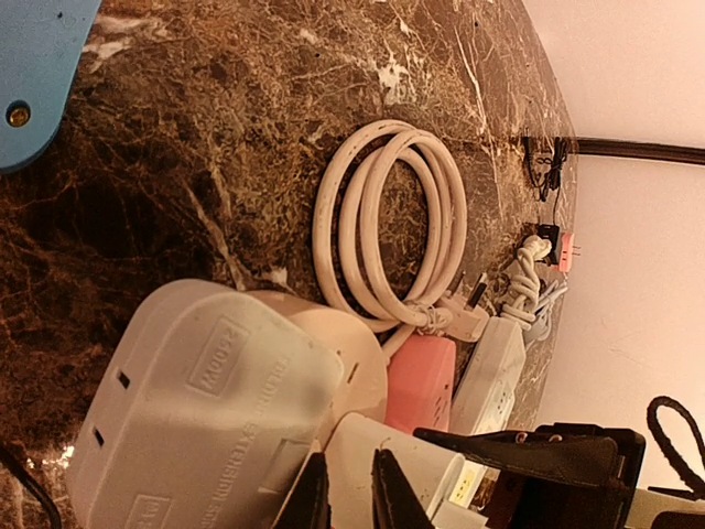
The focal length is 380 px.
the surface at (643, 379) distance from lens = 61.4 centimeters.
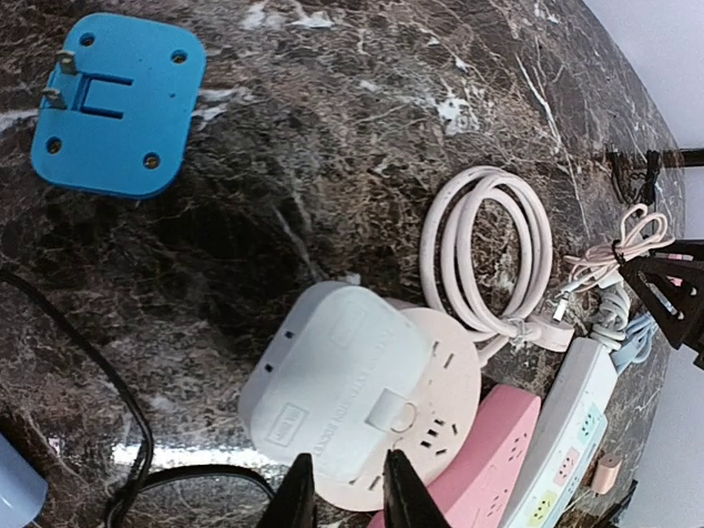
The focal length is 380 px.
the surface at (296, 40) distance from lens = 15.0 centimeters.
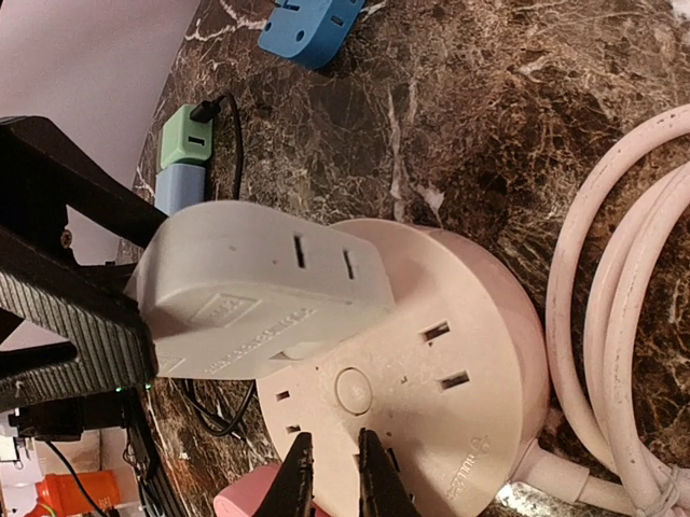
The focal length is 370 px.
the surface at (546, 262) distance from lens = 9.2 centimeters.
